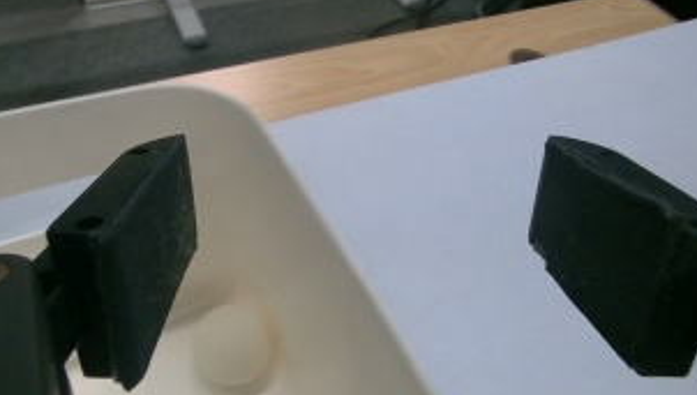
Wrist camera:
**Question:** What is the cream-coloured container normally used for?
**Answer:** Holding things.

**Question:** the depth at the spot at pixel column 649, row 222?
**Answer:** 81 mm.

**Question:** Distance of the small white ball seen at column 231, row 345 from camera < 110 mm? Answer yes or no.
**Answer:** No.

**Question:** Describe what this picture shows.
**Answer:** A robot gripper's two dark jaws are open above a cream-coloured container with a pale round object in it, beside a white surface on a wooden table.

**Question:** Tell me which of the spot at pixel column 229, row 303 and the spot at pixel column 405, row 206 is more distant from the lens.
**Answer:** The spot at pixel column 405, row 206.

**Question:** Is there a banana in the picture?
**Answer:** No, there is no banana in view.

